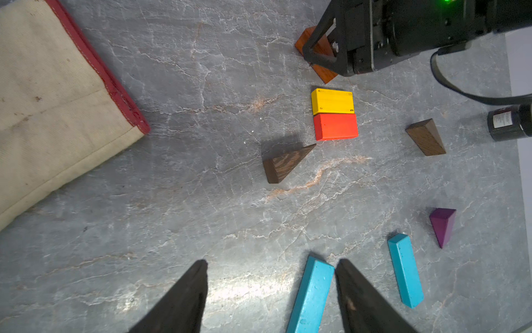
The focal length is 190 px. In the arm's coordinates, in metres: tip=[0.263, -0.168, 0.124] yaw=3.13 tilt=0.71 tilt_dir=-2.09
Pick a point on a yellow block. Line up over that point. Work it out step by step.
Yellow block: at (332, 101)
Going straight down, the gripper lands at: (227, 229)
Gap right in the image ≈ 0.128 m
Gap up in the image ≈ 0.145 m
Image right, in the arm's axes = (cos(yaw), sin(yaw)) = (cos(3.13), sin(3.13)) = (-1.000, 0.012)
Image up, in the arm's axes = (-sin(yaw), cos(yaw)) = (-0.012, -1.000)
Move = gap right * image right + gap up * image up = 0.128 * (-1.000, 0.012) + 0.145 * (-0.012, -1.000) = (-0.130, -0.143) m
Goal = tip + move = (0.263, -0.168) + (-0.130, -0.143) = (0.133, -0.311) m
Length of the move = sqrt((-0.130)^2 + (-0.143)^2) = 0.193 m
Lined up before moving (within 0.02 m)? 0.193 >= 0.02, so no
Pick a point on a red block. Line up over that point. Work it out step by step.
Red block: at (335, 127)
Going straight down, the gripper lands at: (227, 229)
Gap right in the image ≈ 0.131 m
Gap up in the image ≈ 0.114 m
Image right, in the arm's axes = (cos(yaw), sin(yaw)) = (cos(3.13), sin(3.13)) = (-1.000, 0.012)
Image up, in the arm's axes = (-sin(yaw), cos(yaw)) = (-0.012, -1.000)
Move = gap right * image right + gap up * image up = 0.131 * (-1.000, 0.012) + 0.114 * (-0.012, -1.000) = (-0.132, -0.112) m
Goal = tip + move = (0.263, -0.168) + (-0.132, -0.112) = (0.131, -0.280) m
Length of the move = sqrt((-0.132)^2 + (-0.112)^2) = 0.173 m
Lined up before moving (within 0.02 m)? 0.173 >= 0.02, so no
